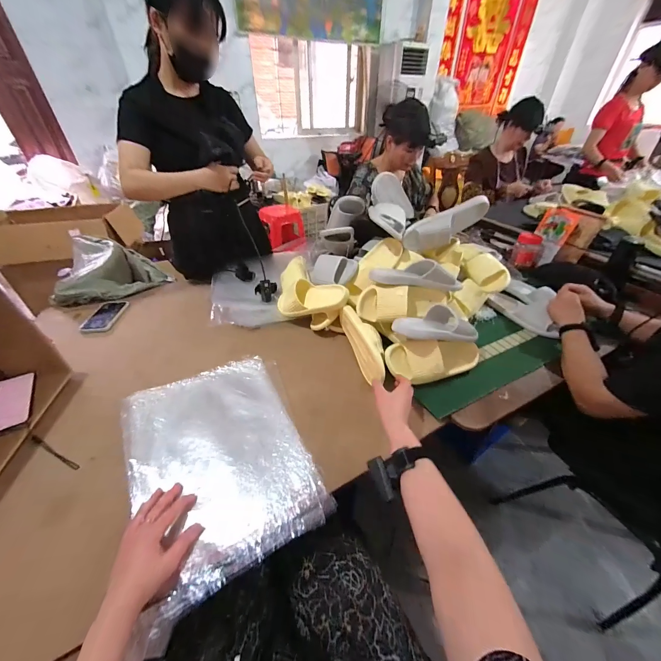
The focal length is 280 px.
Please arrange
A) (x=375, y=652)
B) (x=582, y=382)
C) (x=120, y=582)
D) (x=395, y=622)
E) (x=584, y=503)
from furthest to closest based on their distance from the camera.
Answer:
(x=584, y=503) → (x=582, y=382) → (x=395, y=622) → (x=375, y=652) → (x=120, y=582)

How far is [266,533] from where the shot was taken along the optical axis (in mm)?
459

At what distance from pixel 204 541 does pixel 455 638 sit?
364 mm

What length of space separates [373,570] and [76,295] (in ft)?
3.87

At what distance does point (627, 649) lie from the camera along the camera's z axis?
885mm

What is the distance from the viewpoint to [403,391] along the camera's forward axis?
1.937ft

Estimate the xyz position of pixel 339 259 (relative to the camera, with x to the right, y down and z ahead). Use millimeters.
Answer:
(26, -222, 885)

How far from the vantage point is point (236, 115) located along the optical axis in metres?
1.04

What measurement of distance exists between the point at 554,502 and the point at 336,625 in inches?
43.13

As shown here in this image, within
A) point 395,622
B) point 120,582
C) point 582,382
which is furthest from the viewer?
point 582,382

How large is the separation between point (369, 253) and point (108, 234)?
2.02 meters

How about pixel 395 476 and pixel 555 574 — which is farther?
pixel 555 574

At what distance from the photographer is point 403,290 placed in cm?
75.0

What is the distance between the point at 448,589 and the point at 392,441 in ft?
0.67

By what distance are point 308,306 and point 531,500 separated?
1.19m

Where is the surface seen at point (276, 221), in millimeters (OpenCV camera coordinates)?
(-503, -1019, 2658)

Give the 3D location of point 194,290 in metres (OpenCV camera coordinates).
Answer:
(-0.539, -0.160, 1.127)

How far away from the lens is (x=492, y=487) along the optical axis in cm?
122.5

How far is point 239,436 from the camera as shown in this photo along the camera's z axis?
1.949 ft

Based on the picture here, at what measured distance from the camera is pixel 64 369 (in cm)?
71.3

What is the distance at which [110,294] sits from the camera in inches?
39.35

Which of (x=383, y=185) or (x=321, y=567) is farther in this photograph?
(x=383, y=185)

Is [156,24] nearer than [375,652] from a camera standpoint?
No
